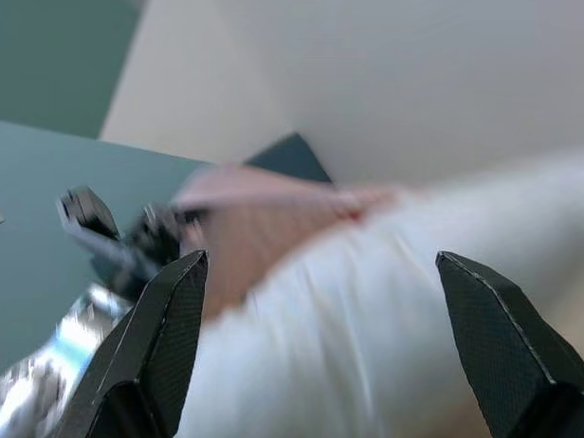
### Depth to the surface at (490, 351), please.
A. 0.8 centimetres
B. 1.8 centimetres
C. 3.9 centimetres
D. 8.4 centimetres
D

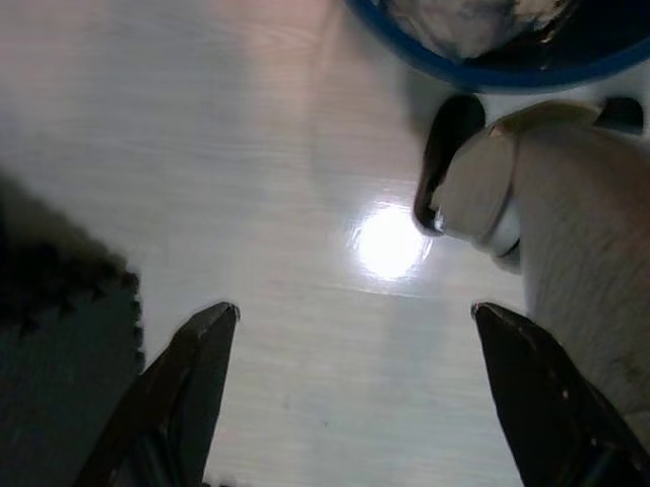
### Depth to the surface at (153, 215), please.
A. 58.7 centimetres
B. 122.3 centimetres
A

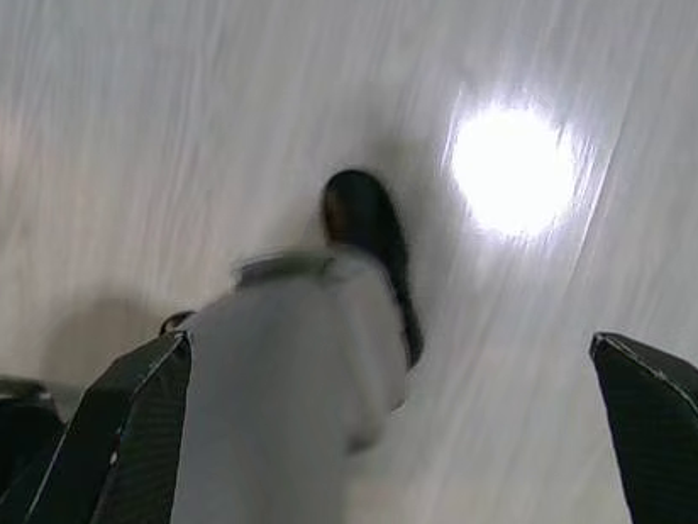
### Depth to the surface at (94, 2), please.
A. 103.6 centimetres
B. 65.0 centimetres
B

